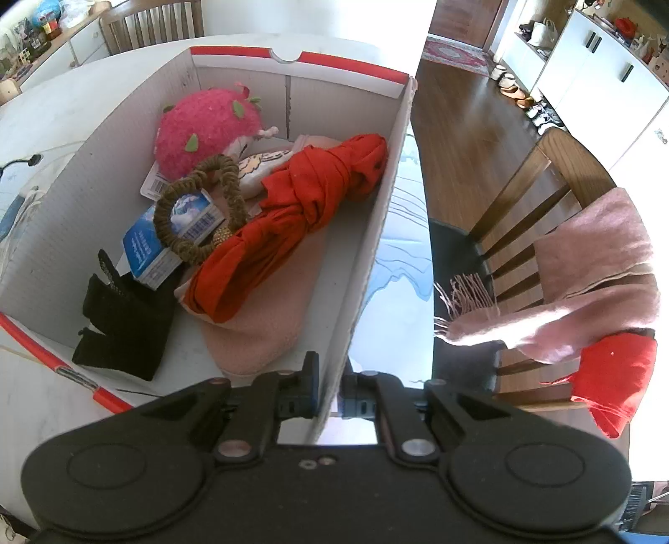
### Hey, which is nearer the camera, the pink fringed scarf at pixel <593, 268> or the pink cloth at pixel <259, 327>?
pink cloth

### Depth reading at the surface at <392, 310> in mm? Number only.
239

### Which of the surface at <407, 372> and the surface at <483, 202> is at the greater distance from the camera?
surface at <483, 202>

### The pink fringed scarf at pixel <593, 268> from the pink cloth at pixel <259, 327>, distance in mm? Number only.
437

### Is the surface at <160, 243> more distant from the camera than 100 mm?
Yes

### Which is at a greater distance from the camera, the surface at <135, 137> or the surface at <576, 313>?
surface at <576, 313>

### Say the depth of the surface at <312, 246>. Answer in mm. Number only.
218

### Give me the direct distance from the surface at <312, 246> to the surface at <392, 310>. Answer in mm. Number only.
80

